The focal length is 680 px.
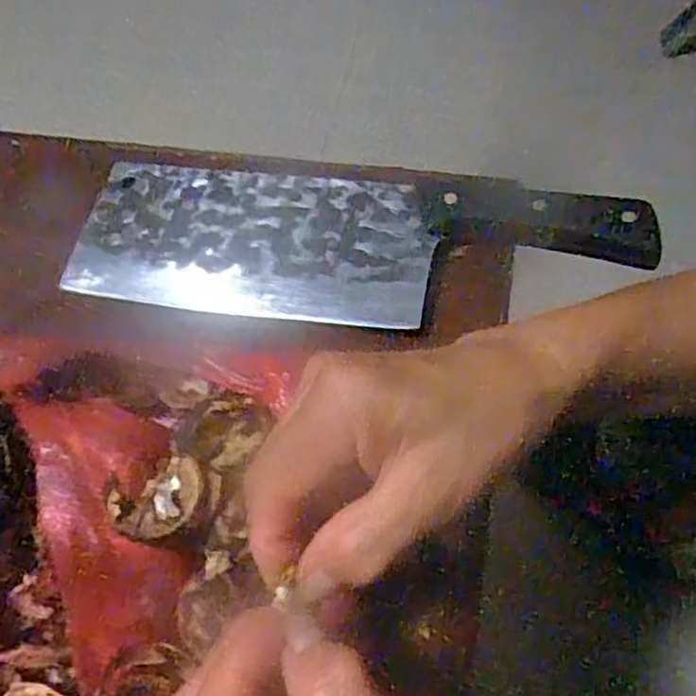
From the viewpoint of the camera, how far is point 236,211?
0.378m

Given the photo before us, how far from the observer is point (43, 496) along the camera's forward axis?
0.875ft

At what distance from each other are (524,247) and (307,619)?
0.226m

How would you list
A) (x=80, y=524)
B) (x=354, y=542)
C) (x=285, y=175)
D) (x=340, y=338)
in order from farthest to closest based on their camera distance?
1. (x=285, y=175)
2. (x=340, y=338)
3. (x=80, y=524)
4. (x=354, y=542)

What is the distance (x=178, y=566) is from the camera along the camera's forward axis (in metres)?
0.271

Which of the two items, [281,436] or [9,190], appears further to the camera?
[9,190]

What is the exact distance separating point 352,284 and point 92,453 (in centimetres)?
14.8

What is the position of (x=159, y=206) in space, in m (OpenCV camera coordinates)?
(-0.108, -0.081, 0.387)

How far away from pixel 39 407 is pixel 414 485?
17.9 centimetres

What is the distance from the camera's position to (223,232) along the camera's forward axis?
372 millimetres

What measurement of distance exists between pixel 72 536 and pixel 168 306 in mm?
137

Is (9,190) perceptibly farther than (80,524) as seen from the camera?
Yes

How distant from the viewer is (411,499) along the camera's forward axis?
0.686 feet

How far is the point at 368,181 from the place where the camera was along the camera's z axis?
37.5 centimetres

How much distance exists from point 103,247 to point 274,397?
0.496ft

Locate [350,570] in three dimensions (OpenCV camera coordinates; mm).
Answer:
(1, 69, 211)

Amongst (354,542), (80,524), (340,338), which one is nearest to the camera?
(354,542)

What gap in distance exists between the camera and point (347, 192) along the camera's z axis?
375 mm

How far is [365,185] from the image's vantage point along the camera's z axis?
375 millimetres

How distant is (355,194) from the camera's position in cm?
37.3

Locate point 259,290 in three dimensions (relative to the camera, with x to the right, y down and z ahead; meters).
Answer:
(-0.046, -0.030, 0.355)

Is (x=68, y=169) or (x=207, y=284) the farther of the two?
(x=68, y=169)
